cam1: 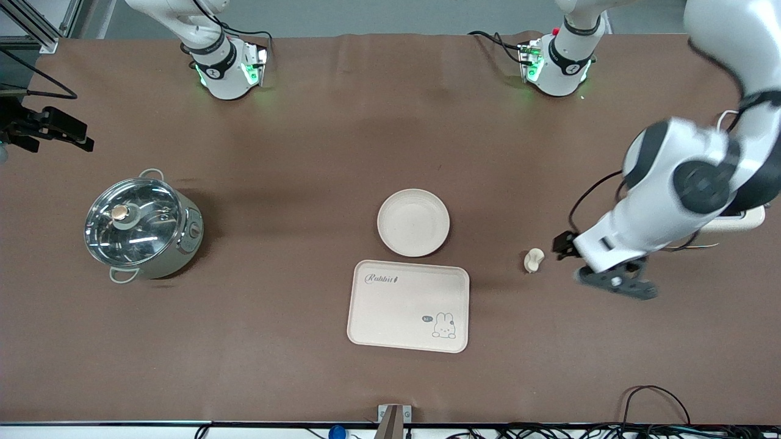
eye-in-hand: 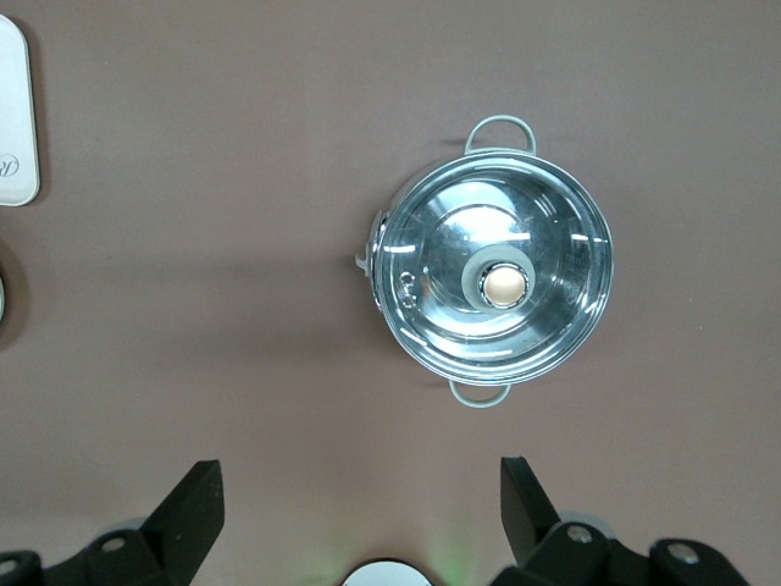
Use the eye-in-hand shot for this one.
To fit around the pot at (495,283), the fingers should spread 24 cm.
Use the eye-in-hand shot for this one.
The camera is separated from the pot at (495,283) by 43 cm.
